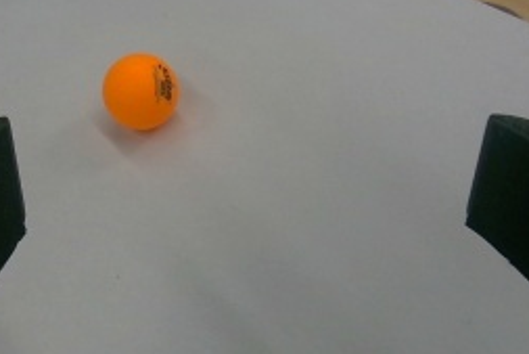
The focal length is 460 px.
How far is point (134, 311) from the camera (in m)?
0.190
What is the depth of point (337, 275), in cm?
19.8
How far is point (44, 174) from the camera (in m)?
0.234
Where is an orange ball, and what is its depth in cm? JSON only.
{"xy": [141, 84], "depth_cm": 22.5}
